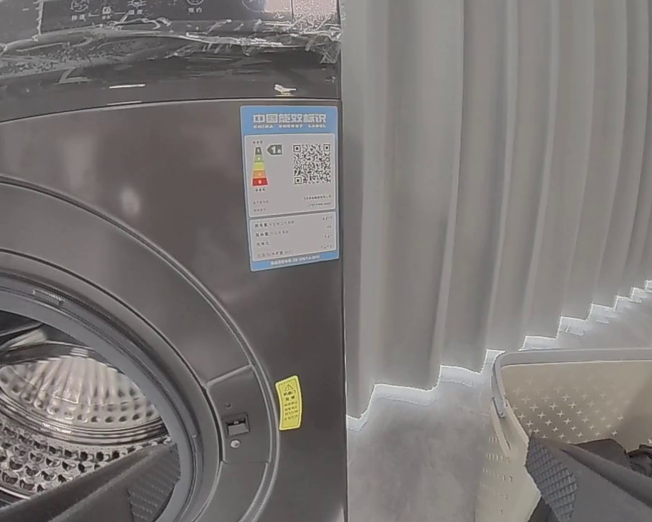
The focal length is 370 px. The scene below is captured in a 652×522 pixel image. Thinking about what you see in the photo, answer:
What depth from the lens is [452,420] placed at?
891 mm

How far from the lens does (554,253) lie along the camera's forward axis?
110.0 cm

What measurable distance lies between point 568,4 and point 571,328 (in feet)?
3.802

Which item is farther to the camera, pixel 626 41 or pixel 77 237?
pixel 626 41

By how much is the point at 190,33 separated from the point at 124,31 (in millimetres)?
38

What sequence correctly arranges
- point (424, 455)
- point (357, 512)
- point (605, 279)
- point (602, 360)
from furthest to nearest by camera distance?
point (605, 279) → point (424, 455) → point (357, 512) → point (602, 360)

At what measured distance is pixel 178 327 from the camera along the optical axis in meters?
0.253

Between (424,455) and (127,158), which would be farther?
(424,455)

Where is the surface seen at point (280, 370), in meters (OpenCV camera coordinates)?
(-0.036, 0.086, 0.285)

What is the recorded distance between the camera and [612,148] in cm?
105.6

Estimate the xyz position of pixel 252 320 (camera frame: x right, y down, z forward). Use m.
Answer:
(-0.054, 0.043, 0.265)

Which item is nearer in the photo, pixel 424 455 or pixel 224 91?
pixel 224 91

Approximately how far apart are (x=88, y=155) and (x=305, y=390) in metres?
0.234

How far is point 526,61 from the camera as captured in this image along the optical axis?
841 millimetres

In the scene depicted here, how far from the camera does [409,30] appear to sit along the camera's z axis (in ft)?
2.358

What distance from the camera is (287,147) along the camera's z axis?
0.236 metres

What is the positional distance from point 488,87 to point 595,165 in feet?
2.049

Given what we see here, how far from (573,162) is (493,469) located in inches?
37.64

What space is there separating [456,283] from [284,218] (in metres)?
0.819

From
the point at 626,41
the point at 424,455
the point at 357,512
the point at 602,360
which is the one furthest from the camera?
the point at 626,41

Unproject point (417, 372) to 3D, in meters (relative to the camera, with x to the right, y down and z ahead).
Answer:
(0.252, 0.309, 0.981)

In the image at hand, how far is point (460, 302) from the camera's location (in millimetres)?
986

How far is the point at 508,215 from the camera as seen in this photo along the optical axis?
0.991m
